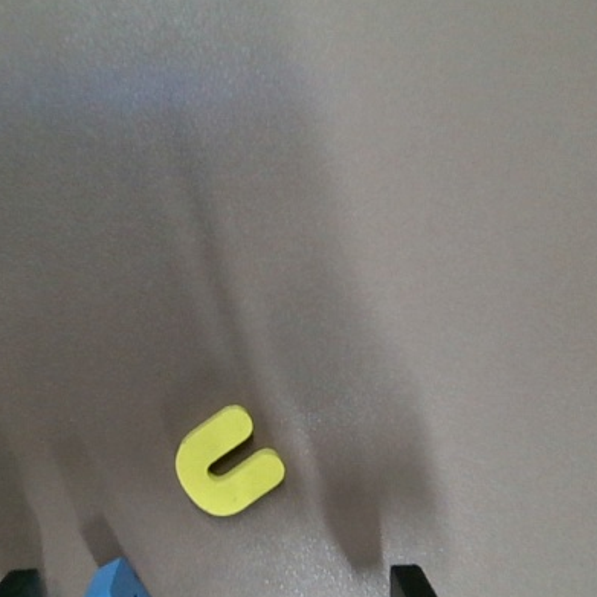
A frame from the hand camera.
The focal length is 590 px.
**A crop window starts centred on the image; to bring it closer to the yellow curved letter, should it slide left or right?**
Left

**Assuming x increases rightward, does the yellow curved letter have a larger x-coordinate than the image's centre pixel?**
No

